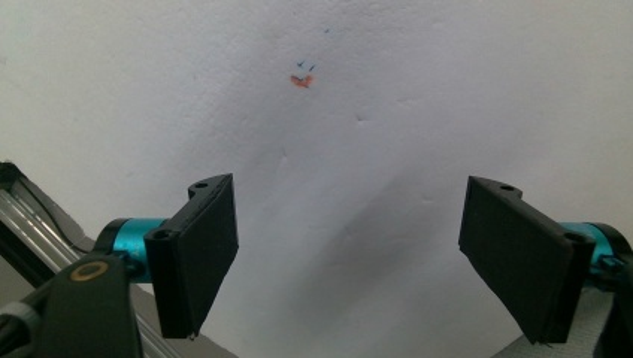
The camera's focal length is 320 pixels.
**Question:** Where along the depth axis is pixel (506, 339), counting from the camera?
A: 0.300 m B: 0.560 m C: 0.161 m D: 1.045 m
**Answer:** A

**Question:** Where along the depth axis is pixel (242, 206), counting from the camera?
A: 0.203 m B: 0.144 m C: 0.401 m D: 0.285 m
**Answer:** A

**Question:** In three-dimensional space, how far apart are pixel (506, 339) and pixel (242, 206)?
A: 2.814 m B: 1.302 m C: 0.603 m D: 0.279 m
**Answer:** D

